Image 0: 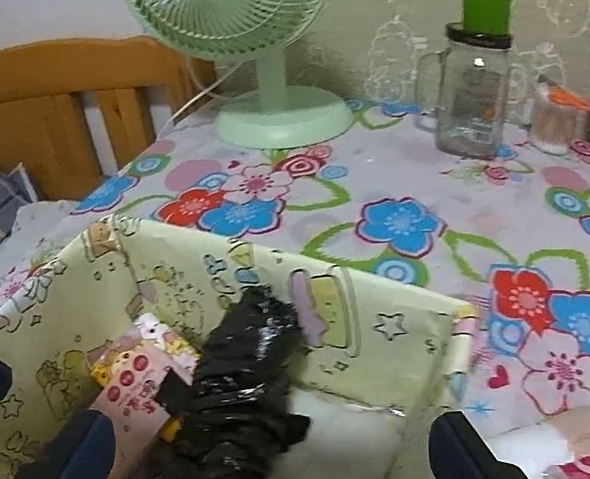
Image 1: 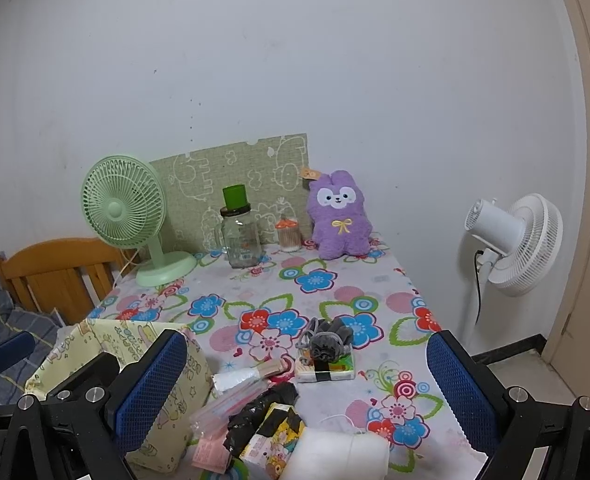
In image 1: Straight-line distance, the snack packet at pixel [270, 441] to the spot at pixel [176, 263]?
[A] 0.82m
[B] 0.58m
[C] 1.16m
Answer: [B] 0.58m
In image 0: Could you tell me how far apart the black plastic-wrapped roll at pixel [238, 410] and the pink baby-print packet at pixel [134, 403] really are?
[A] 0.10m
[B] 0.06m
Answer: [B] 0.06m
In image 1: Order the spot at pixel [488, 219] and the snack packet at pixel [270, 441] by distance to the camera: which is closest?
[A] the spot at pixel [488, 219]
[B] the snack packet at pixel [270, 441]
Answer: [B] the snack packet at pixel [270, 441]
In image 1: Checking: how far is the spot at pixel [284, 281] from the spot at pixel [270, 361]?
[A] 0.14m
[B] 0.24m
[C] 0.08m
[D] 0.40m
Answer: [B] 0.24m
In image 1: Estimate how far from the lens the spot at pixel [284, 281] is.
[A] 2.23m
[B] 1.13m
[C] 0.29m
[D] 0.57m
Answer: [D] 0.57m
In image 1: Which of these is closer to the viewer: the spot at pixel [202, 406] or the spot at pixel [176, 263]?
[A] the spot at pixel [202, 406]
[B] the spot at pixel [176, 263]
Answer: [A] the spot at pixel [202, 406]
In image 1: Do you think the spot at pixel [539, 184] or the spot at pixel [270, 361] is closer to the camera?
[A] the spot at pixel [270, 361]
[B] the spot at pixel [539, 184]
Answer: [A] the spot at pixel [270, 361]
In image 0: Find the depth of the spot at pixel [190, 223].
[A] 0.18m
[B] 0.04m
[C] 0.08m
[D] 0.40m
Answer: [D] 0.40m
